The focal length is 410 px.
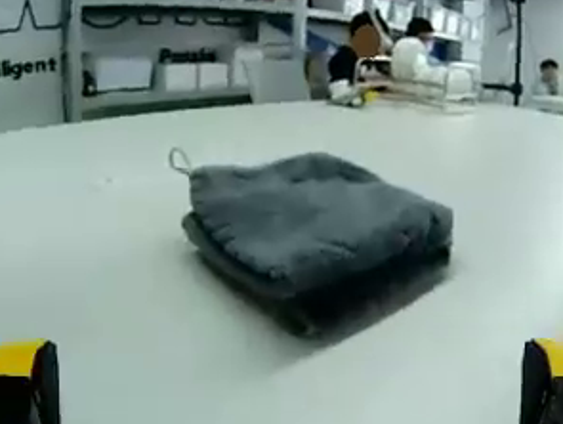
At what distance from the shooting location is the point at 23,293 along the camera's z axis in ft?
0.882

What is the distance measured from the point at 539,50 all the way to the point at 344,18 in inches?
156.27

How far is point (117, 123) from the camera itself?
99.9cm

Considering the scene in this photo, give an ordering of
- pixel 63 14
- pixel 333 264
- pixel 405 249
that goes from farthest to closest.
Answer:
pixel 63 14, pixel 405 249, pixel 333 264

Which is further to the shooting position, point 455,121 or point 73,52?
point 73,52

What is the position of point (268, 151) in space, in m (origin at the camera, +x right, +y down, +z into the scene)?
(-0.024, -0.105, 0.702)

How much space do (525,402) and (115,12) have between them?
2925mm

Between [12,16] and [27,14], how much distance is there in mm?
108

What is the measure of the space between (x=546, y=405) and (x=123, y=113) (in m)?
2.808

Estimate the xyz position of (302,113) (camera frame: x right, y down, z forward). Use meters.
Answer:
(0.060, -0.282, 1.141)

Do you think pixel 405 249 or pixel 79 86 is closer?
pixel 405 249

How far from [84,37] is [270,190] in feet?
8.497

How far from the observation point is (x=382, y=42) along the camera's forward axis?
2.232 metres

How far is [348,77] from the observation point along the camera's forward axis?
2.308 meters

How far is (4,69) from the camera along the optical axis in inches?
79.33

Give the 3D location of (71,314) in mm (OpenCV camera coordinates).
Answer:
(-149, 76, 255)

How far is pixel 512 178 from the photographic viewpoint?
578 mm

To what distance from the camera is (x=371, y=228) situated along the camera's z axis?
0.275 metres

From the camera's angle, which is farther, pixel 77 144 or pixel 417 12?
pixel 417 12

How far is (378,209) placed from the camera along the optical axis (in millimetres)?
306

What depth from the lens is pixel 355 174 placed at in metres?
0.383

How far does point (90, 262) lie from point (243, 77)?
2.604m

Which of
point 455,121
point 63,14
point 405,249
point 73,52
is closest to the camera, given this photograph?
point 405,249
